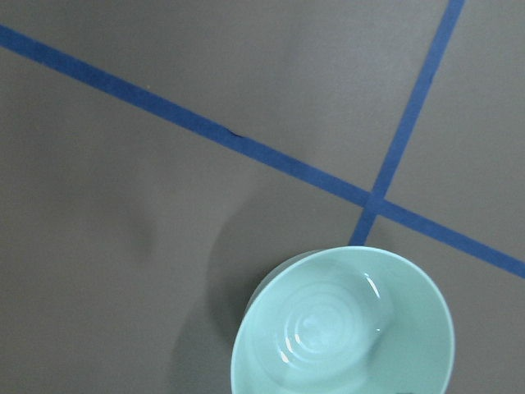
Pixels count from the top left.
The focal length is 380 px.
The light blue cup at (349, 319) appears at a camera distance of 0.233 m.
